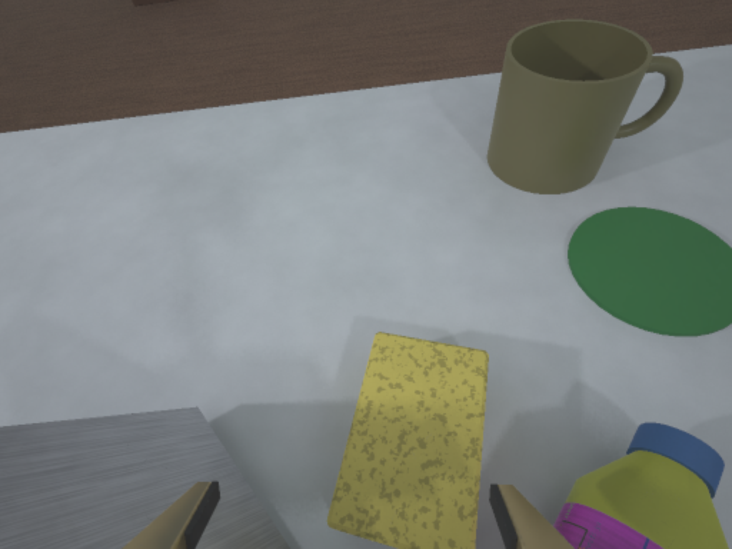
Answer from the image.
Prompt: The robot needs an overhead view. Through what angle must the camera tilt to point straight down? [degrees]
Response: 36°

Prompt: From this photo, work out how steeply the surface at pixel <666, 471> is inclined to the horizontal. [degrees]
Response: 35°

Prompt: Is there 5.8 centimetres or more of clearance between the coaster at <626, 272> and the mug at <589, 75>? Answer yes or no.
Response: no

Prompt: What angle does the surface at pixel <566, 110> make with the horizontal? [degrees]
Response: 90°

